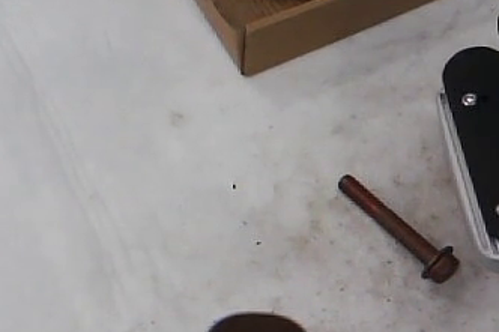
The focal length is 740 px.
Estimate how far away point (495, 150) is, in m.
0.251
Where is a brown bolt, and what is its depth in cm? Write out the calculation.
Position in the image: (439, 263)
Opposite edges: (350, 199), (453, 274)
Size in the image = √((453 - 350)² + (274 - 199)²) = 127 px
Real size ≈ 6.6 cm
Depth = focal length × real size / size in the image = 740 × 6.6 / 127 = 38.5 cm
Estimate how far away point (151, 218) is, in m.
0.385
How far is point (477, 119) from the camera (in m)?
0.256
